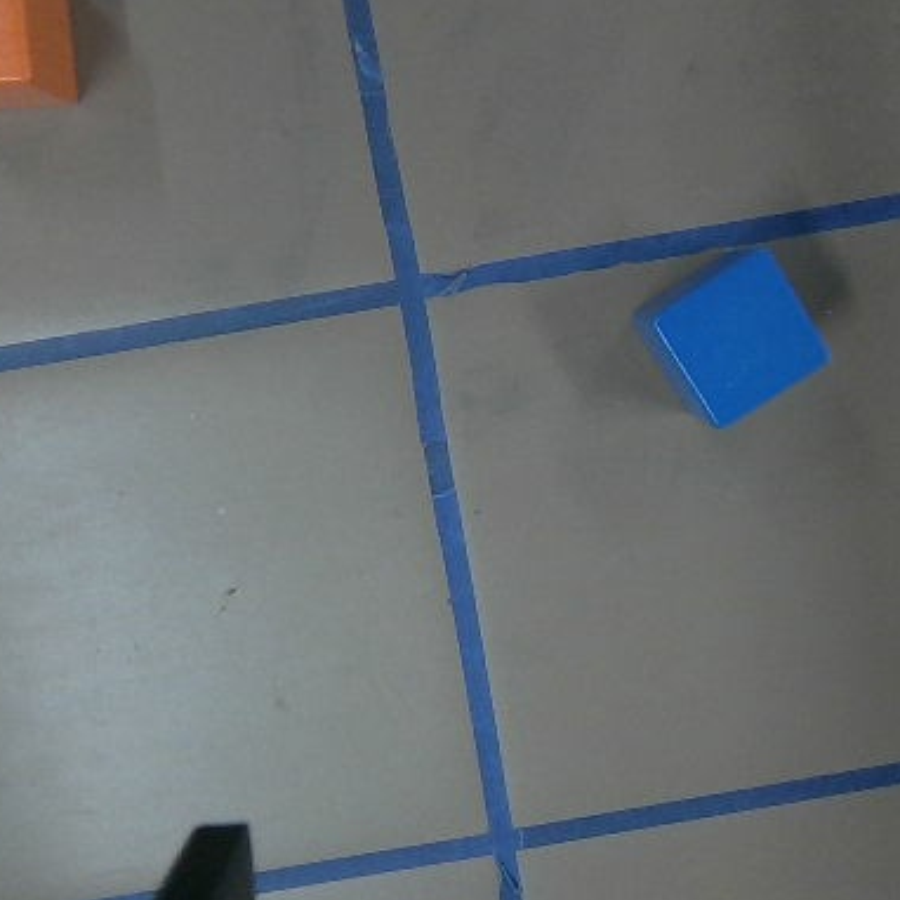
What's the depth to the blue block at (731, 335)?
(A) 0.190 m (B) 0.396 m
B
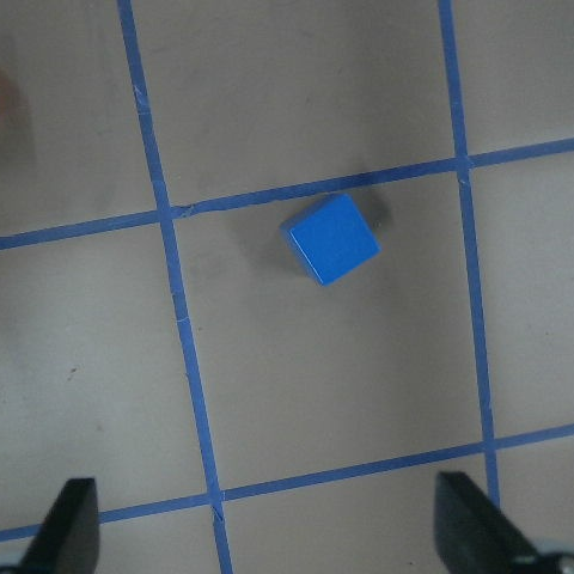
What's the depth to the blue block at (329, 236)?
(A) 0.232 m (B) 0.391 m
B
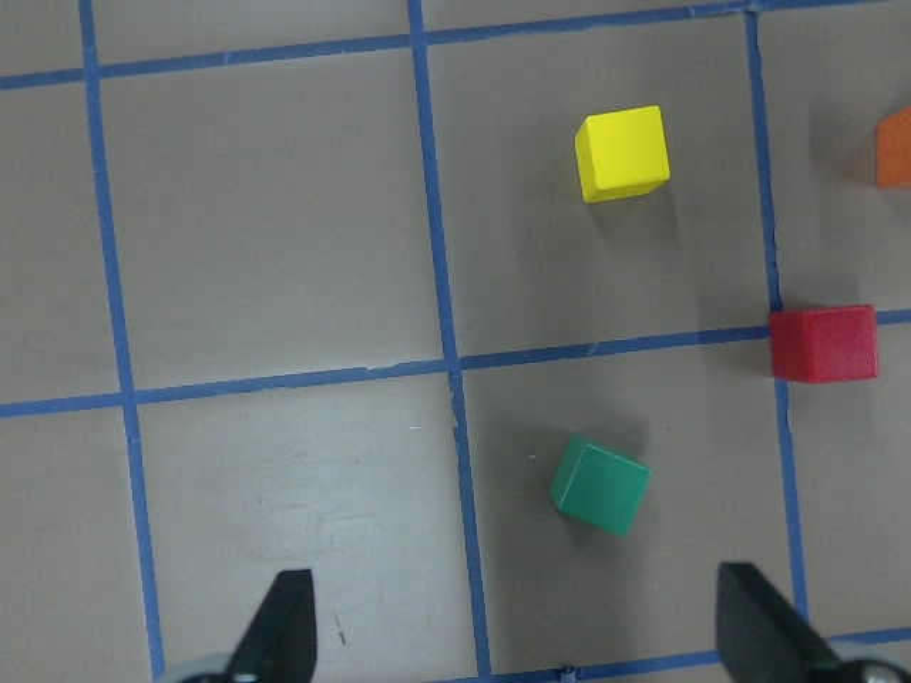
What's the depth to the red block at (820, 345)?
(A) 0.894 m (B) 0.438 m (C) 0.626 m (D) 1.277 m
B
